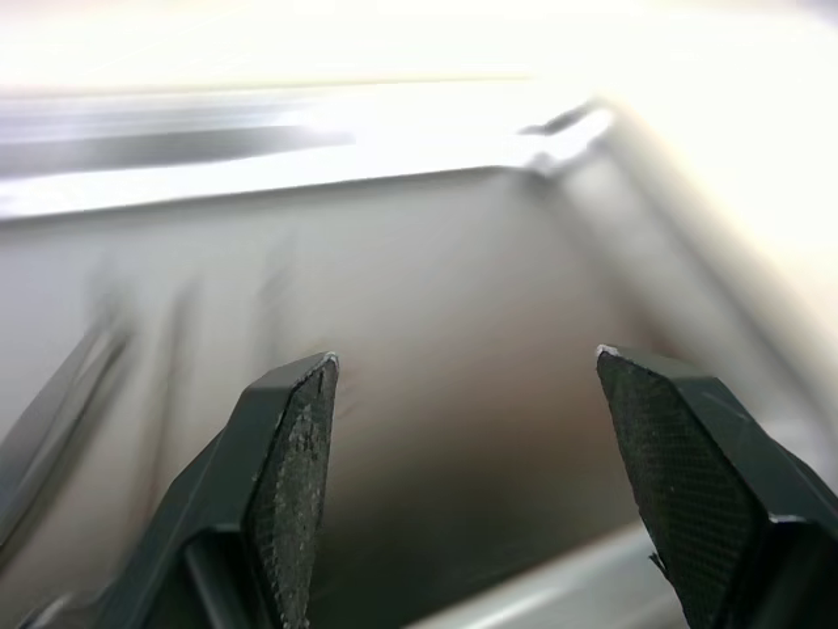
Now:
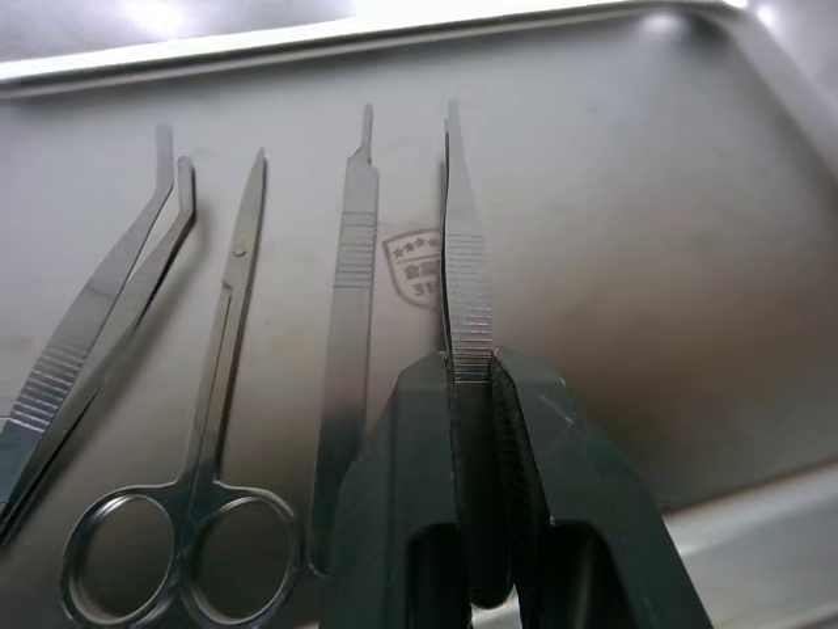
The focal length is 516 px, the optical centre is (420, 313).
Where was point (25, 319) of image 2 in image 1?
out of view
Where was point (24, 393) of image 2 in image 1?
out of view
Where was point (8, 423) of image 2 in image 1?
out of view
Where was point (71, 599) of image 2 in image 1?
out of view
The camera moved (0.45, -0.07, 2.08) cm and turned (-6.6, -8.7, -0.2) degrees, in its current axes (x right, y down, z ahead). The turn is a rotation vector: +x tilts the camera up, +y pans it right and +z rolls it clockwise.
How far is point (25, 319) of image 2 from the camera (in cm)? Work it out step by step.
Same point in image 1: out of view, so can't triangulate
Depth ≈ 11.1 cm
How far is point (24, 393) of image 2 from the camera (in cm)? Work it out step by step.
Same point in image 1: out of view, so can't triangulate
Depth ≈ 10.3 cm
